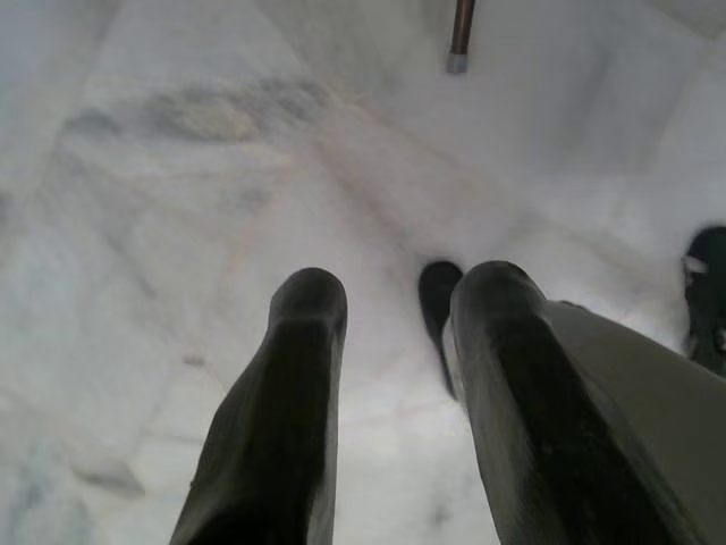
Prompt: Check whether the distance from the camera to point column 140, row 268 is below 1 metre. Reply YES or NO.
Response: YES

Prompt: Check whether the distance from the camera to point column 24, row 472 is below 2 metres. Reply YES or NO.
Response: YES

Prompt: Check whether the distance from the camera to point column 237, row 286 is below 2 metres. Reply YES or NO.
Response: YES

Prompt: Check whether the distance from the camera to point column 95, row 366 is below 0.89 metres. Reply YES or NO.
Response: YES

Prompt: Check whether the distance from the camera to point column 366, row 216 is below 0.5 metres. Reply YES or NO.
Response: NO

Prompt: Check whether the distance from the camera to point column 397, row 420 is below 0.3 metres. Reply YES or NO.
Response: NO

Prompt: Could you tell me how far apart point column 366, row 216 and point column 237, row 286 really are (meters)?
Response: 0.199

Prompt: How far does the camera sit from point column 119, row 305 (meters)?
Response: 0.646

